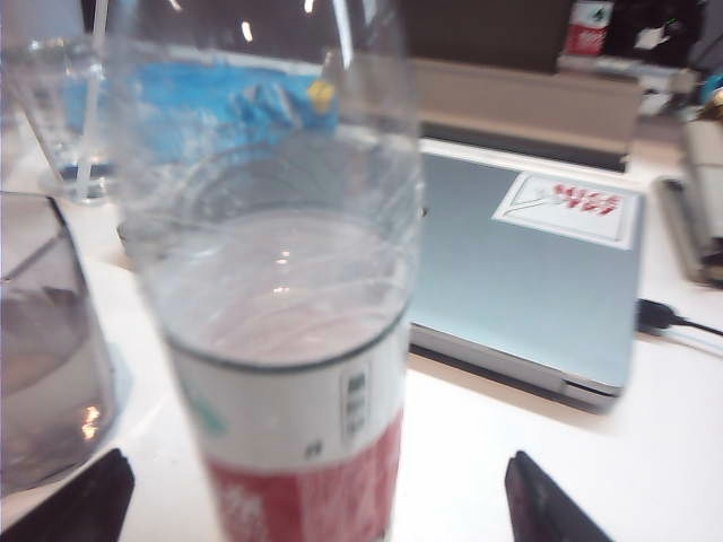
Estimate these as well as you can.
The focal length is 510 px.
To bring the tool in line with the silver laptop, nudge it right.
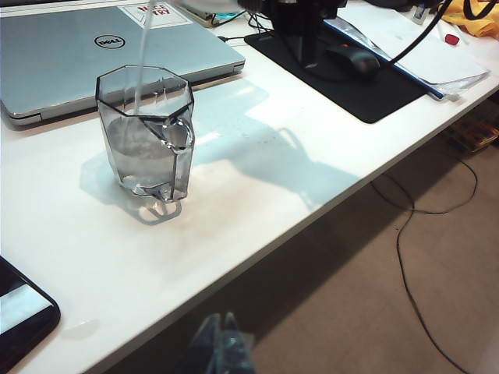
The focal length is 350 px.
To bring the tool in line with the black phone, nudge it left.
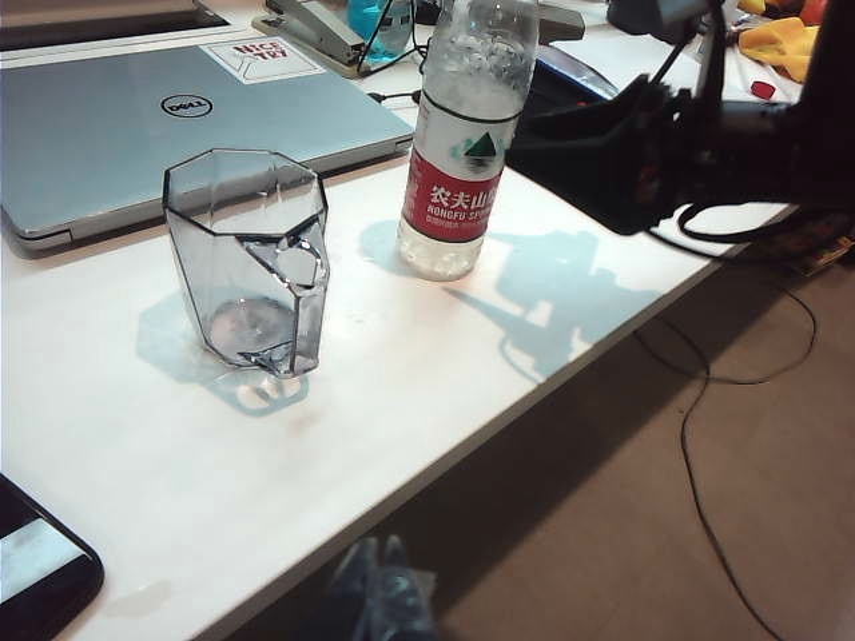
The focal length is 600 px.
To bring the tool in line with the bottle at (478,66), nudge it right.
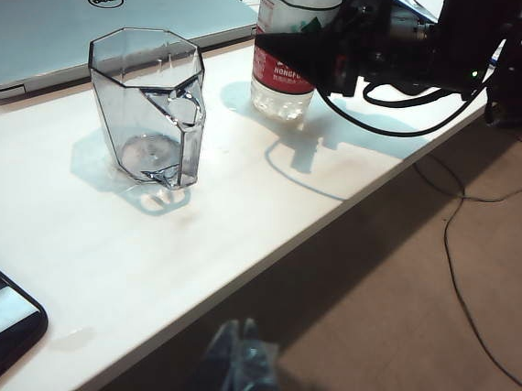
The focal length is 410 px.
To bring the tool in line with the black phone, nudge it left.
